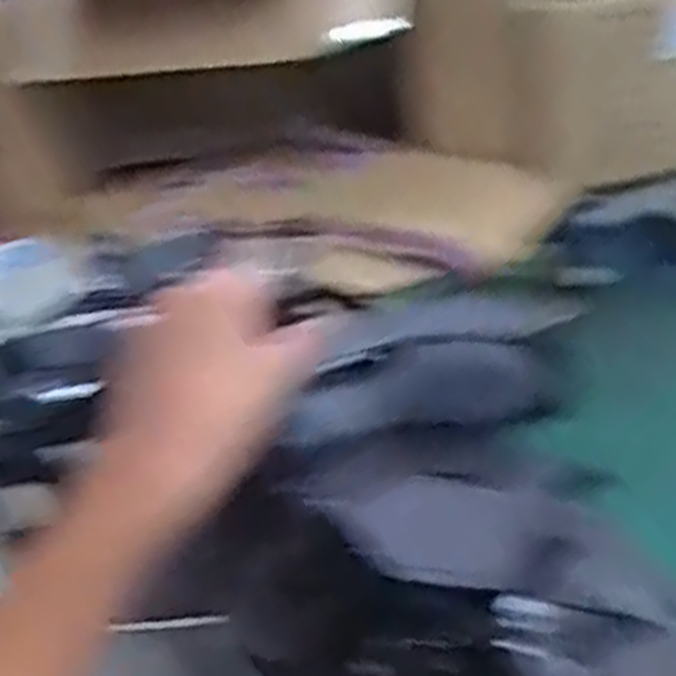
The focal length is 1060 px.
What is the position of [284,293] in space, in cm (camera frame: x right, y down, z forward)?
(-2.8, -2.3, 54.5)

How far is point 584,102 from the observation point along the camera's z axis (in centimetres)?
124.8

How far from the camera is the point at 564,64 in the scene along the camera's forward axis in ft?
4.024

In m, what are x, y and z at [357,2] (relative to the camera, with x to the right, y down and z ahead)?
(0.024, -0.410, 1.288)

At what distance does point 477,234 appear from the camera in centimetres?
130.6

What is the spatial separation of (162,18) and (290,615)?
2.726 ft

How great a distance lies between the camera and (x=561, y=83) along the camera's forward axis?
1258mm

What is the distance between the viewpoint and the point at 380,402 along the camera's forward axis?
682mm

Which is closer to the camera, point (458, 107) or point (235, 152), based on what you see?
point (458, 107)

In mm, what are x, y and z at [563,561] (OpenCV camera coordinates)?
(125, 124, 580)

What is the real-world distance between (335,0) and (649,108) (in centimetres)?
39.6

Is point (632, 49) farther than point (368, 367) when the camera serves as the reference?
Yes

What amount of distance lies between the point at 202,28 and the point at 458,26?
308mm

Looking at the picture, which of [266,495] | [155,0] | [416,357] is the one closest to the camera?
[266,495]

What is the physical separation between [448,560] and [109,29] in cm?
96.9

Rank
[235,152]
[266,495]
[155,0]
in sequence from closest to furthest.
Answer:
[266,495], [155,0], [235,152]

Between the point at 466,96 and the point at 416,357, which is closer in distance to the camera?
the point at 416,357

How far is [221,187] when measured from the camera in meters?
1.301

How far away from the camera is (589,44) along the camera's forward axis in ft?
3.947

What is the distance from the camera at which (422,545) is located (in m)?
0.538

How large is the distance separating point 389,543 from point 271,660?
0.117m

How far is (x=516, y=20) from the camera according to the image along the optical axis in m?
1.230
